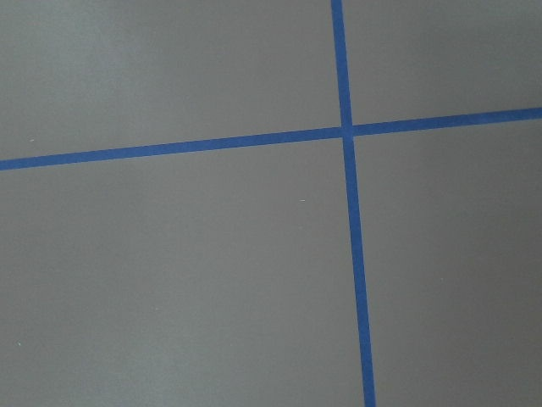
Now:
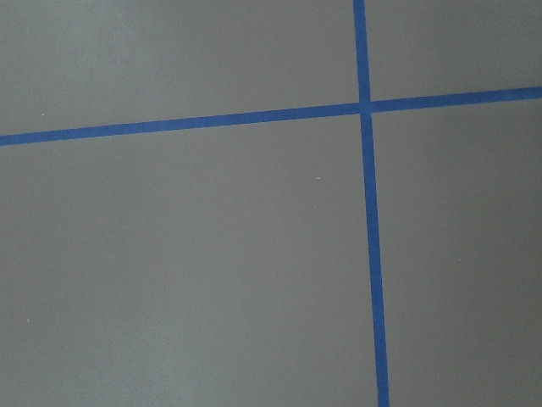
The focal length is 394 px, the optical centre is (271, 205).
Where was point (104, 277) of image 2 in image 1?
[94, 300]
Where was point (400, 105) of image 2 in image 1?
[380, 129]
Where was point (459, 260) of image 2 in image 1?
[440, 279]
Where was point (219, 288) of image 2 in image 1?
[208, 309]
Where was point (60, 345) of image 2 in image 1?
[51, 368]
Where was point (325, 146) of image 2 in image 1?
[309, 169]
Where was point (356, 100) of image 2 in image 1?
[339, 124]
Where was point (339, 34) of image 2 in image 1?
[320, 61]
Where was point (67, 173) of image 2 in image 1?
[56, 198]
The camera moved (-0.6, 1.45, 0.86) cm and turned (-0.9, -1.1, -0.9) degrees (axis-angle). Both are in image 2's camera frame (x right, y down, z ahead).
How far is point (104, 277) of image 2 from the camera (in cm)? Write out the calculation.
In image 1: (94, 300)
Lens distortion: small
With the camera's turn undone = (94, 300) rotated by (0.9, 1.1, 0.9) degrees = (102, 290)
Disparity in y = 290 - 277 = 13 px
Pixels from centre = 290 - 205 = 85 px
Depth = (focal length × move down - pixels from centre × move ahead) / disparity = (394 × 1.45 - 85 × 0.86) / 13 = (571.3 - 73.1) / 13 = 498.2 / 13 = 38.3 cm
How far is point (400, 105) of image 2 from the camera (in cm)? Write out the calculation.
In image 1: (380, 129)
Lens distortion: small
With the camera's turn undone = (380, 129) rotated by (0.9, 1.1, 0.9) degrees = (390, 124)
Disparity in y = 124 - 105 = 19 px
Pixels from centre = 124 - 205 = -81 px
Depth = (focal length × move down - pixels from centre × move ahead) / disparity = (394 × 1.45 - (-81) × 0.86) / 19 = (571.3 - (-69.66)) / 19 = 640.96 / 19 = 33.7 cm
